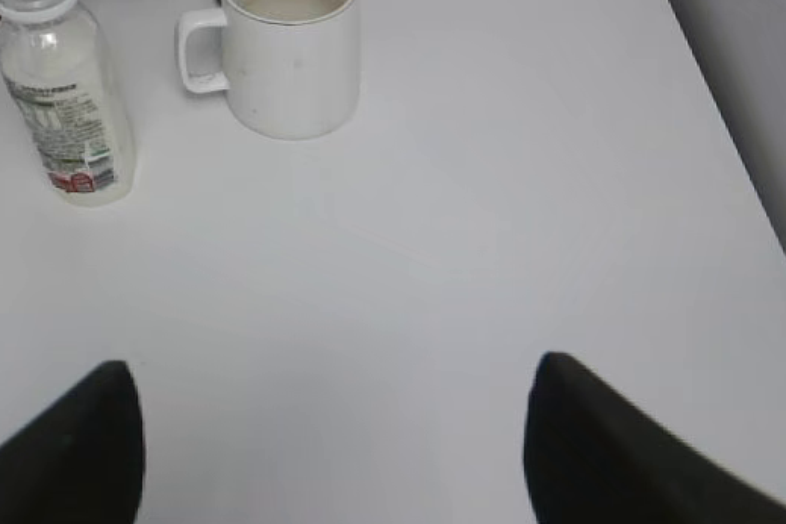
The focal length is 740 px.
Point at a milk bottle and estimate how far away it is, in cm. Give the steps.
Pixel: (61, 76)
Edge pixels: (9, 91), (106, 62)
Span in pixels = sqrt((106 - 9)^2 + (91 - 62)^2) = 101 px
Physical span: about 4.9 cm
Depth = focal length * physical span / span in pixels = 740 * 4.9 / 101 = 35.9 cm
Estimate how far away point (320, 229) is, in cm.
43.3
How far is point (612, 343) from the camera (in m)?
0.397
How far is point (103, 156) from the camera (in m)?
0.412
